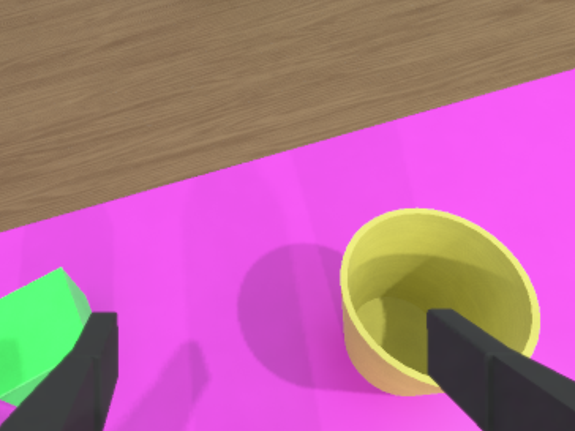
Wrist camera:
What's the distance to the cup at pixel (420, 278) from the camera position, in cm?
31.3 cm.
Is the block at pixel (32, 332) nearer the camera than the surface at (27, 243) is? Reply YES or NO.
YES.
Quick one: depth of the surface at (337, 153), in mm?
About 391 mm from the camera.
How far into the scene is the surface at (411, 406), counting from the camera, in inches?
12.4 in, roughly.
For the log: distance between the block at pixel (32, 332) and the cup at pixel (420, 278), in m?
They're about 0.222 m apart.
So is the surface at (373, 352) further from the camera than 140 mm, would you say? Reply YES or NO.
YES.
